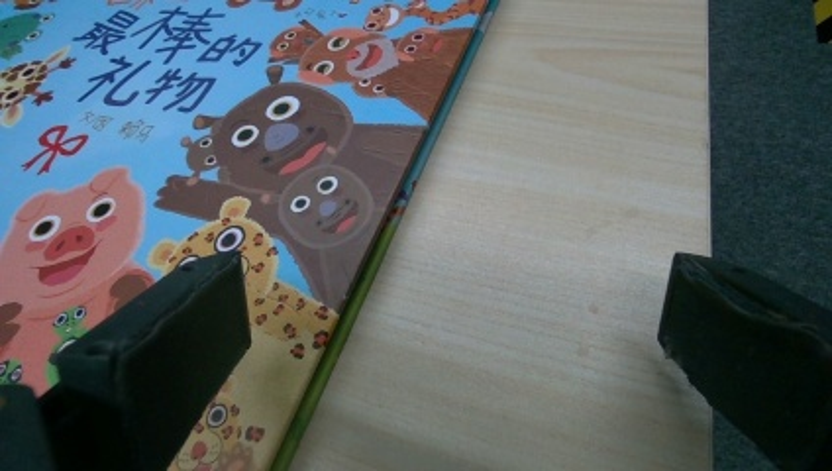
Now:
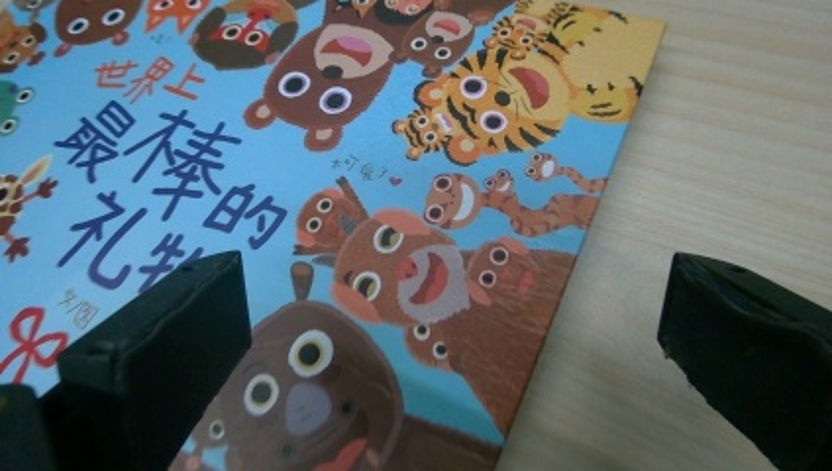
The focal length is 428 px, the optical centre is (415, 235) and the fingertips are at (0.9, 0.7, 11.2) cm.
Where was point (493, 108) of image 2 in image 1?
out of view
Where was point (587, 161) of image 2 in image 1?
out of view
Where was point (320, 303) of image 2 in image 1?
[289, 82]
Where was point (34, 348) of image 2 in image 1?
[59, 147]
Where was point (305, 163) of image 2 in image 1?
[274, 18]
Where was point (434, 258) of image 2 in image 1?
[372, 46]
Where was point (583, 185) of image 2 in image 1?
out of view
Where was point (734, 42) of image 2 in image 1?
out of view
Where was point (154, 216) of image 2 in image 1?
[156, 63]
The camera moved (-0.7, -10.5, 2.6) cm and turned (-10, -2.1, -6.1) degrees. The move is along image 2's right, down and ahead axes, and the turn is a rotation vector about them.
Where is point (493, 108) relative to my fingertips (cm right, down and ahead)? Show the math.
Match in image 1: out of view, so can't triangulate
Depth ≈ 13.6 cm
Right of the camera = (x − centre x) × depth ÷ focal length = (493 − 415) × 13.6 ÷ 428 = 2.5 cm
Down from the camera = (y − centre y) × depth ÷ focal length = (108 − 235) × 13.6 ÷ 428 = -4.0 cm
From the fingertips = (right, down, depth) − fingertips = (2.5, -4.0, 13.6) − (0.9, 0.7, 11.2) = (1.6, -4.7, 2.4) cm
Between the fingers? no
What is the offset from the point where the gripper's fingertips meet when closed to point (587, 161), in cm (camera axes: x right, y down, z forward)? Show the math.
Match in image 1: out of view, so can't triangulate
Depth ≈ 12.5 cm
Right of the camera = (x − centre x) × depth ÷ focal length = (587 − 415) × 12.5 ÷ 428 = 5.0 cm
Down from the camera = (y − centre y) × depth ÷ focal length = (161 − 235) × 12.5 ÷ 428 = -2.2 cm
From the fingertips = (right, down, depth) − fingertips = (5.0, -2.2, 12.5) − (0.9, 0.7, 11.2) = (4.1, -2.9, 1.3) cm
Between the fingers? no
